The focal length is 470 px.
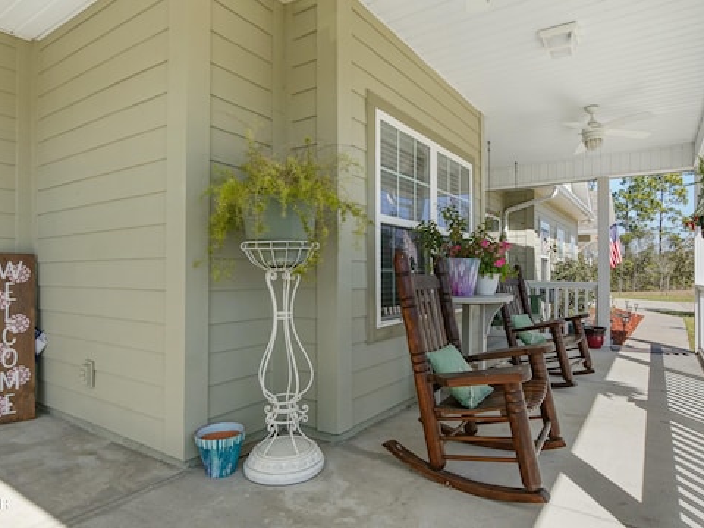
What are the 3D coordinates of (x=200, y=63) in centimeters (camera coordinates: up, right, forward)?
(103, -77, 247)

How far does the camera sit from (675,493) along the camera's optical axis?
2.00 m

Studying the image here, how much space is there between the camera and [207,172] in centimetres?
251

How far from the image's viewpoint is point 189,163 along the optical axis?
2.42 metres

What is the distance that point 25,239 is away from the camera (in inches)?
139

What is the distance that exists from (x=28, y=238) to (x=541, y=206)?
8549 millimetres

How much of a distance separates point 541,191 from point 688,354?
4.37m

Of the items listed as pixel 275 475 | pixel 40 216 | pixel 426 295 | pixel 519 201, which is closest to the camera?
pixel 275 475

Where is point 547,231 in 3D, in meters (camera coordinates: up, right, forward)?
(0.72, 4.31, 9.89)

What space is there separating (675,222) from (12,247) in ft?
51.9

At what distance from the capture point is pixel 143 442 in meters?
2.64

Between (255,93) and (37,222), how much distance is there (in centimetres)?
192

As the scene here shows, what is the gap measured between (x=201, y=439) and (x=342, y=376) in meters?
0.80

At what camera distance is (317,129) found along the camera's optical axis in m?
2.81

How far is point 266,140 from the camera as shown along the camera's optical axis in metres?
2.89

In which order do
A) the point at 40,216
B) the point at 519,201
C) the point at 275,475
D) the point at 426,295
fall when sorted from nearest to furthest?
the point at 275,475, the point at 426,295, the point at 40,216, the point at 519,201

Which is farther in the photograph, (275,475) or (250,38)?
(250,38)

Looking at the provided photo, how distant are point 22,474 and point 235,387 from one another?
3.39 ft

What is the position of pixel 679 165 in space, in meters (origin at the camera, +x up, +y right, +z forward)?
(1.24, 4.09, 5.48)

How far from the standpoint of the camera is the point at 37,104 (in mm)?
3491

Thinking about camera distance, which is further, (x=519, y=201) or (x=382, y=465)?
(x=519, y=201)

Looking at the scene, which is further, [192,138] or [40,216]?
[40,216]

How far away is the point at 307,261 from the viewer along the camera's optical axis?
2.37 m
